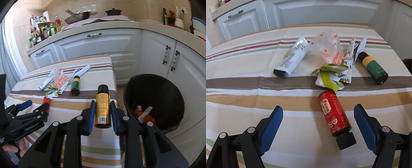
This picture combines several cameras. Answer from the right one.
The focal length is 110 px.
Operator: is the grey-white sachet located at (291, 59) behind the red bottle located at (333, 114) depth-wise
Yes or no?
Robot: Yes.
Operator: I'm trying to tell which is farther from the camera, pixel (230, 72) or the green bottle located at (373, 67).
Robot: Pixel (230, 72) lies farther out.
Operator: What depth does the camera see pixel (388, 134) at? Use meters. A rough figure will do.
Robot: It's about 0.06m away.
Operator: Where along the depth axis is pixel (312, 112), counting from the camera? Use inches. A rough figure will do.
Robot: Approximately 6in.
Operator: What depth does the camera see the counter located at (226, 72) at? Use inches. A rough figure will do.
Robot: I'd estimate 9in.
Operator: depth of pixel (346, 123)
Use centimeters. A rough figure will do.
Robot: Roughly 11cm from the viewpoint.
